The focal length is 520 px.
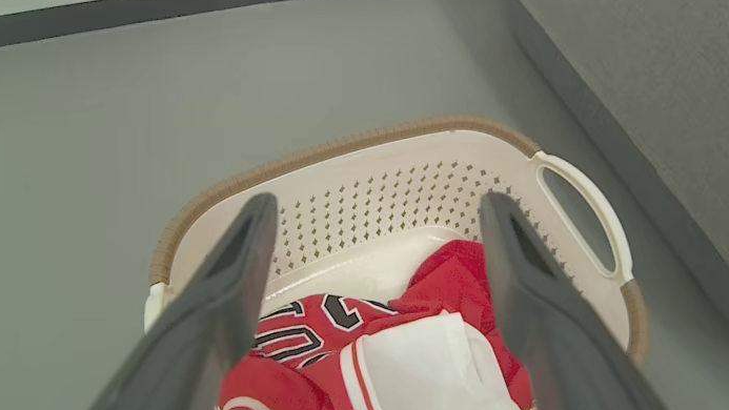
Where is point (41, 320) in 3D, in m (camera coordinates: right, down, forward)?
(-0.272, 0.097, 0.430)

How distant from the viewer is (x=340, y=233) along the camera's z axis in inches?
18.00

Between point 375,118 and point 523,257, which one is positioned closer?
point 523,257

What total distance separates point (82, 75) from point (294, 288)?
0.342 meters

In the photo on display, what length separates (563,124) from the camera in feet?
1.976

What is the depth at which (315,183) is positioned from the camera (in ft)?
1.285

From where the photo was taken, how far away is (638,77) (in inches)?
17.08

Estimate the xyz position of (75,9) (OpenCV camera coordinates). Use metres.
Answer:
(-0.319, -0.217, 0.555)

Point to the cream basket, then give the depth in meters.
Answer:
(439,181), 0.452 meters

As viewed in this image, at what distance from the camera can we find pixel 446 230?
49.8cm

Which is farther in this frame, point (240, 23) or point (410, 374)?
point (240, 23)

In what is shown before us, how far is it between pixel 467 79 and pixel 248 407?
0.458 meters

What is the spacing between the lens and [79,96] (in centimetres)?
54.3

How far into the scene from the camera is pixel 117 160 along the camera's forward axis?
0.514 metres

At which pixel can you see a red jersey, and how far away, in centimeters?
(376,380), 35.6 centimeters

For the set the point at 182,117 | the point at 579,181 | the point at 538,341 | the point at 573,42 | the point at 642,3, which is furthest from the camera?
the point at 182,117

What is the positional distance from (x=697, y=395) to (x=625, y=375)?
50.4 centimetres

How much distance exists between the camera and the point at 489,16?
680mm

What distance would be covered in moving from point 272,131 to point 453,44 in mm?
271
